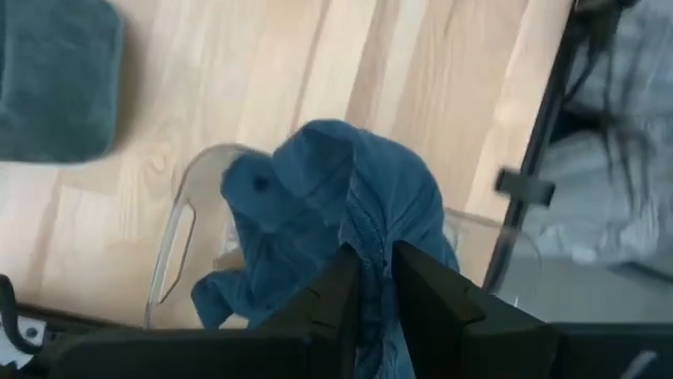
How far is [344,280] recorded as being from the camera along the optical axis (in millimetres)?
76

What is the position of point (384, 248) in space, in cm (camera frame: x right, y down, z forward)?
(1.3, 1.6, 10.0)

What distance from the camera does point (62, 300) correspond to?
0.31m

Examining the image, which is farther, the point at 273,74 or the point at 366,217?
the point at 273,74

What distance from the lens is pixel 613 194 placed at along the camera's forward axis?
55.9cm

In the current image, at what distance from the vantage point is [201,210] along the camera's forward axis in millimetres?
320

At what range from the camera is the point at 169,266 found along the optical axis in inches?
12.65

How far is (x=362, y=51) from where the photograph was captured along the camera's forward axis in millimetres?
323

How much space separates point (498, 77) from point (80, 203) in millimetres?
417

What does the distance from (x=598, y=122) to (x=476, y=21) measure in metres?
0.39

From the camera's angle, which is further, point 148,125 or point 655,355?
point 148,125

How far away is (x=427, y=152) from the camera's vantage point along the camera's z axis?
337mm

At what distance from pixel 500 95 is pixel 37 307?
487 mm

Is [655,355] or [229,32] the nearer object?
[655,355]

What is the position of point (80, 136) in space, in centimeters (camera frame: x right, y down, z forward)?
(-21.8, -4.8, 28.3)

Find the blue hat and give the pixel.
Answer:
[315,211]

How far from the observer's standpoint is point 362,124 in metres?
0.33

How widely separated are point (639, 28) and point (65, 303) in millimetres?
858

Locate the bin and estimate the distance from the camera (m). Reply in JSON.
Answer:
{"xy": [174, 247], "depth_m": 0.320}
